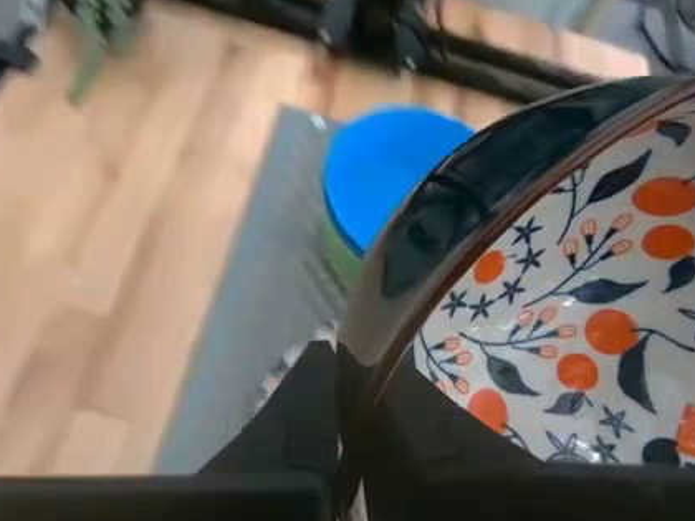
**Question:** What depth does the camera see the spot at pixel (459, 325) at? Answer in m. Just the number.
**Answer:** 0.146

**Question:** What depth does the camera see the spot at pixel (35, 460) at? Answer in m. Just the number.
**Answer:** 0.370

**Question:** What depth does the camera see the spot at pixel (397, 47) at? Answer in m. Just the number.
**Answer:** 0.673

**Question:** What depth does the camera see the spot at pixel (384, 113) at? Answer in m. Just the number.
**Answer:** 0.335

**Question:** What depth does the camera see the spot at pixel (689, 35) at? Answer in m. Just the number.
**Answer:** 2.503

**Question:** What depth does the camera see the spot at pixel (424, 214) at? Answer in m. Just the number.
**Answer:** 0.094

